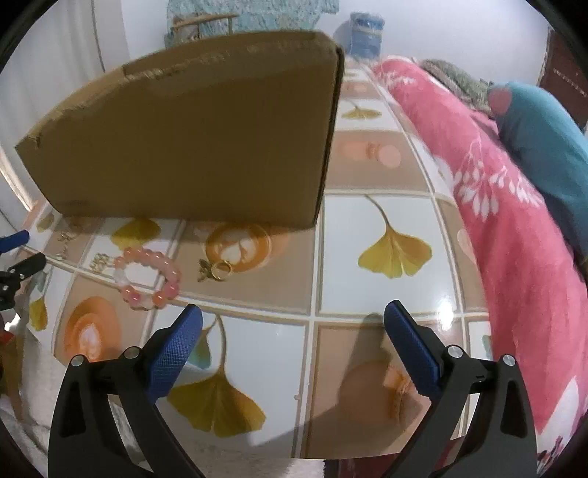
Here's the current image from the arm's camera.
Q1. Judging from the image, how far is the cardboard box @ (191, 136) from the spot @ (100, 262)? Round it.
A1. Around 5in

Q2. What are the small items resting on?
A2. A tabletop with a leaf-patterned tile design

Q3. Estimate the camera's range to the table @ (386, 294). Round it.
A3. Around 5in

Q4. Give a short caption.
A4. A gripper reaches toward a pink scrunchie and small trinkets beside a brown box on a patterned table.

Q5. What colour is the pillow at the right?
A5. The pillow is blue.

